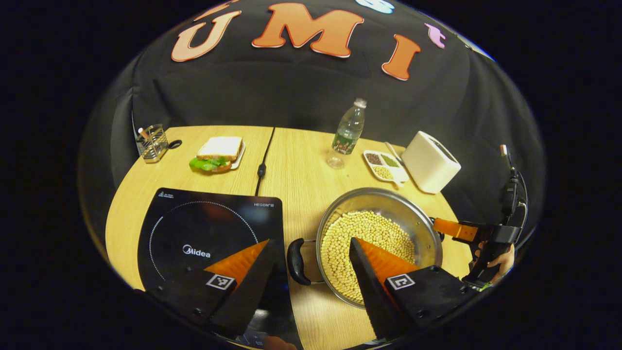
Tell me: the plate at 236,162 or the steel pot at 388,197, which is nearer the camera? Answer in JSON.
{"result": "steel pot"}
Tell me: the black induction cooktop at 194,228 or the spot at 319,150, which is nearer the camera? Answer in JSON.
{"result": "black induction cooktop at 194,228"}
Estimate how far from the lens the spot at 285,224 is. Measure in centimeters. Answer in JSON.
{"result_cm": 26.0}
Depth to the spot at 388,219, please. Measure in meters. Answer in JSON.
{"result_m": 0.285}
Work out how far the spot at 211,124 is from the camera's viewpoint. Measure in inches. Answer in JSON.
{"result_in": 20.9}
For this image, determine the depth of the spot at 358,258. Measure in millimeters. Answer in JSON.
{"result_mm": 109}
